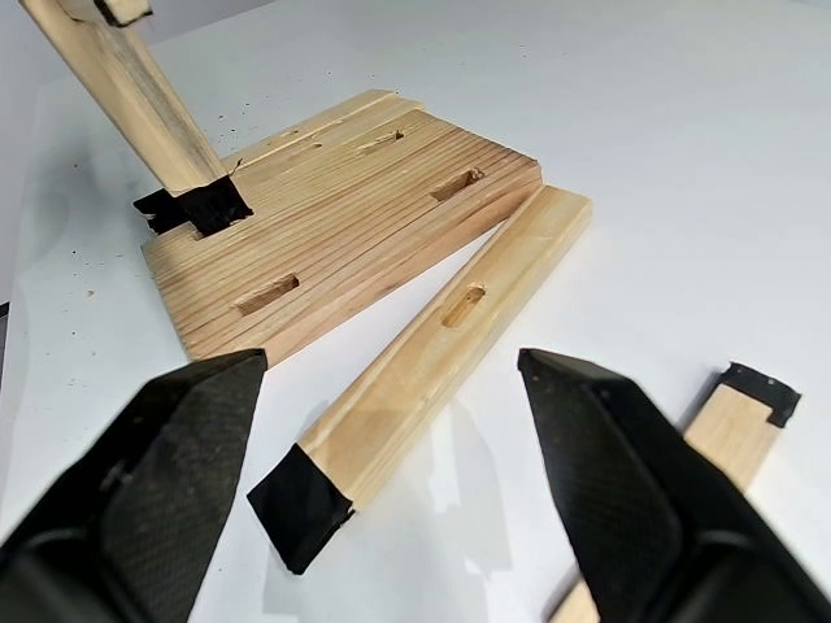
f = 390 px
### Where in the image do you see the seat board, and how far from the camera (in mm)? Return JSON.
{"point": [349, 221], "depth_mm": 235}

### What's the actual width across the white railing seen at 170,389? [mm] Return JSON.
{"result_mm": null}

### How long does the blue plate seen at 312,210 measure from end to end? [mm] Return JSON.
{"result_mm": null}

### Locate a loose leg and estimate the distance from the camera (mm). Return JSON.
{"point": [442, 351], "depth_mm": 176}

